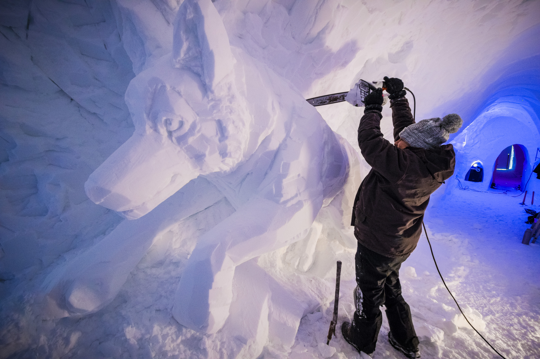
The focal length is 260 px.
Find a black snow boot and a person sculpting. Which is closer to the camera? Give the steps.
Black snow boot: pixel (349, 337), depth ≈ 169.8 cm
Person sculpting: pixel (393, 213), depth ≈ 152.5 cm
Depths: 152.5 < 169.8
Closer to the camera: person sculpting
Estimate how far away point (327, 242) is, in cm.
250.9
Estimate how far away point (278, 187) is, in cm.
153.0
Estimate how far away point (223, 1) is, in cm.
160.4
